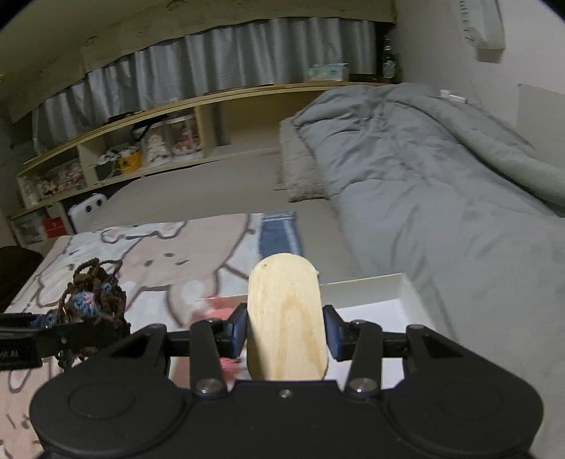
Between the spot at pixel (x=262, y=299) and the spot at pixel (x=384, y=287), which is further from where the shot was taken? Answer in a sentence.
Measured from the camera, the farther of the spot at pixel (x=384, y=287) and the spot at pixel (x=262, y=299) is the spot at pixel (x=384, y=287).
how far is it the spot at pixel (x=124, y=50) to the spot at pixel (x=105, y=176)
Answer in a sentence.
Going straight from the spot at pixel (x=124, y=50) to the spot at pixel (x=105, y=176) covers 73.4 centimeters.
Could you estimate how far the spot at pixel (x=319, y=412) is from the camera? Answer in a sentence.
The spot at pixel (x=319, y=412) has a depth from the camera of 4.8 centimeters.
